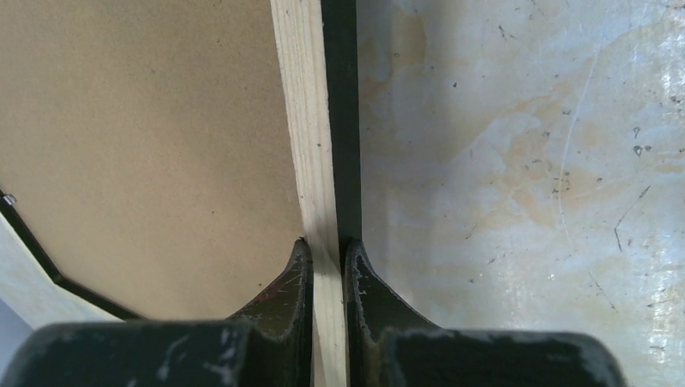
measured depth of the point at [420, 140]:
6 inches
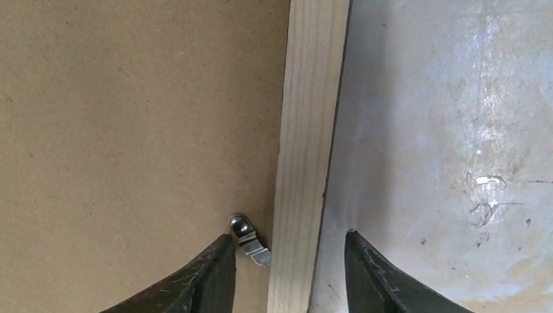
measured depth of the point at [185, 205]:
6 inches
